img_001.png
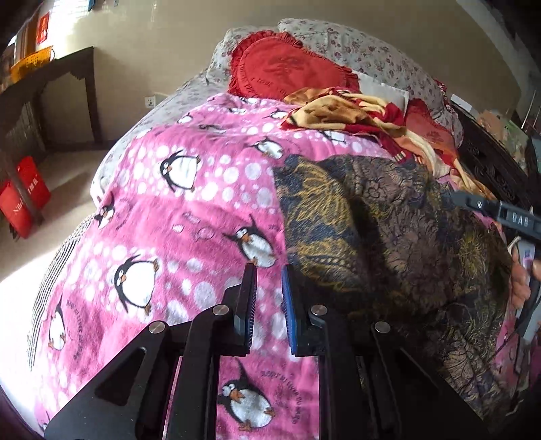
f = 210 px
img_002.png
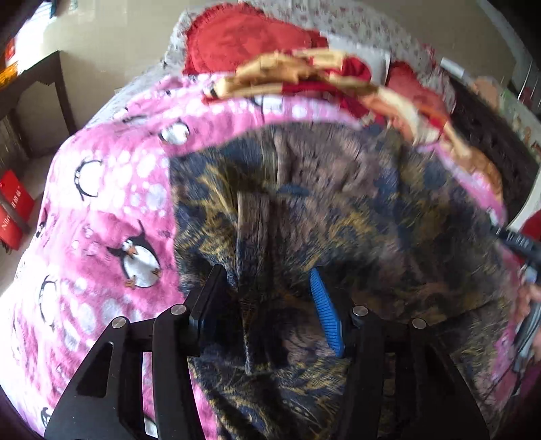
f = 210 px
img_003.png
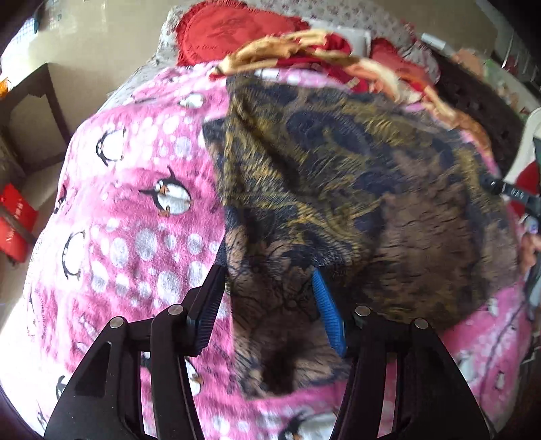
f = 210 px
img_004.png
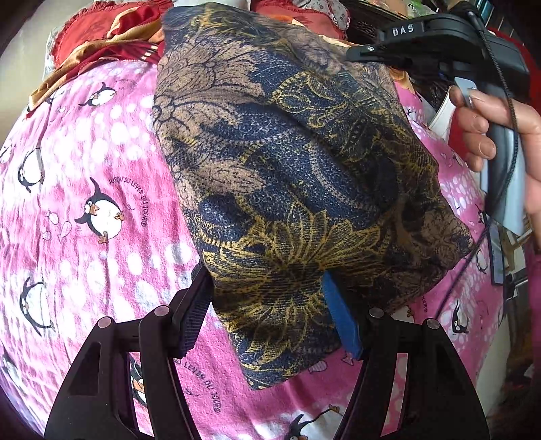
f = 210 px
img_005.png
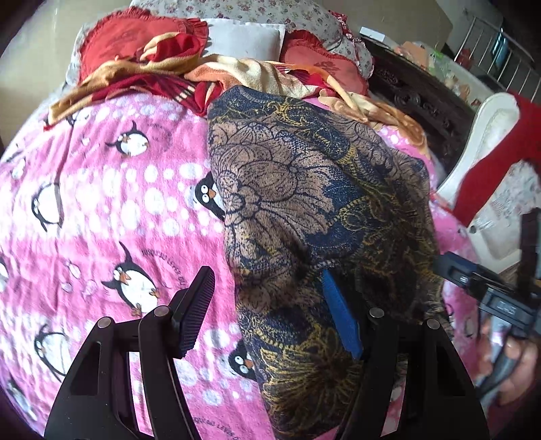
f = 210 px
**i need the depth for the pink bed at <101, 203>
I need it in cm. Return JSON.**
{"value_cm": 13.9}

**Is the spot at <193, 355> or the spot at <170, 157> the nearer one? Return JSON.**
{"value": "spot at <193, 355>"}

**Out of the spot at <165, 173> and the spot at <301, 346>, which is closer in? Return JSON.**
{"value": "spot at <301, 346>"}

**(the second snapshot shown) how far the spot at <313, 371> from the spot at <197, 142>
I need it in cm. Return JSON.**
{"value_cm": 21.9}

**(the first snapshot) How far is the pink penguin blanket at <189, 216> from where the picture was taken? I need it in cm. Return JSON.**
{"value_cm": 19.7}

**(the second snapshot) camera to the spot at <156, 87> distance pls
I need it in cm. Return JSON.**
{"value_cm": 34.2}

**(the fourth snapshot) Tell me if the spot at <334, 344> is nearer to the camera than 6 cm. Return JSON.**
{"value": false}

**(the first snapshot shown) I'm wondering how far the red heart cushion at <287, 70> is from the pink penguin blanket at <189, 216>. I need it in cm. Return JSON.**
{"value_cm": 59.8}

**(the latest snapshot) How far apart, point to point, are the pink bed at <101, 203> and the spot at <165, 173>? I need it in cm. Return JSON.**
{"value_cm": 6.6}

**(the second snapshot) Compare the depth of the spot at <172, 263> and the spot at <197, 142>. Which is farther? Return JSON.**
{"value": "spot at <197, 142>"}

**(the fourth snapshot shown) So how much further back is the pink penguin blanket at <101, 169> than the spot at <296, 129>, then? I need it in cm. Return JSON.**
{"value_cm": 3.1}

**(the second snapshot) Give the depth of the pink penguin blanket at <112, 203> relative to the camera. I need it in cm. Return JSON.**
{"value_cm": 15.7}

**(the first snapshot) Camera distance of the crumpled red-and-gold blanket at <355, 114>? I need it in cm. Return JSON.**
{"value_cm": 28.9}

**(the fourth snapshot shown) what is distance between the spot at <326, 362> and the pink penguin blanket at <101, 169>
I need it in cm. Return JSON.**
{"value_cm": 23.5}

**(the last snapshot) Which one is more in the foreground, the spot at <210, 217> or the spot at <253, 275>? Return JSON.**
{"value": "spot at <253, 275>"}

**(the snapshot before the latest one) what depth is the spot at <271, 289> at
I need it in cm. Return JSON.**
{"value_cm": 10.3}

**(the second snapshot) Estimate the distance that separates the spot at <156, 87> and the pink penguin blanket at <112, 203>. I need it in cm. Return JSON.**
{"value_cm": 35.0}

